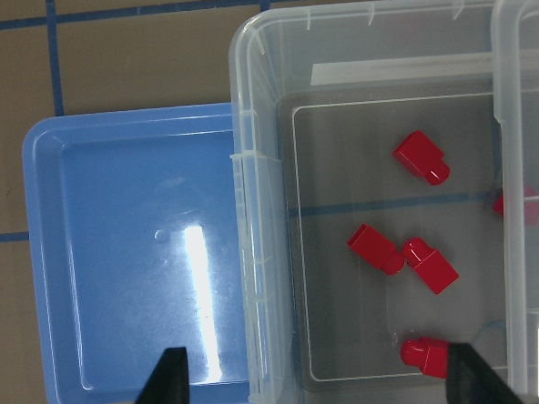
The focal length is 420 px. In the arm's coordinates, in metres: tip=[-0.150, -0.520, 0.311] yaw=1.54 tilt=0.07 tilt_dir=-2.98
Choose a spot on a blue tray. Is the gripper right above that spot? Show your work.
Blue tray: at (126, 257)
Spot straight below the gripper: (297, 245)
Error right in the picture ≈ -0.194 m
Error up in the picture ≈ -0.013 m
Picture right, in the arm's axes = (cos(yaw), sin(yaw)) = (cos(1.54), sin(1.54)) = (0.031, 1.000)
Picture up, in the arm's axes = (-sin(yaw), cos(yaw)) = (-1.000, 0.031)
Move = error right * picture right + error up * picture up = -0.194 * (0.031, 1.000) + (-0.013) * (-1.000, 0.031) = (0.007, -0.194) m
Goal = tip + move = (-0.150, -0.520) + (0.007, -0.194) = (-0.143, -0.714) m
Length of the move = sqrt(0.007^2 + (-0.194)^2) = 0.194 m
Lined up (within 0.02 m)? 0.194 >= 0.02, so no
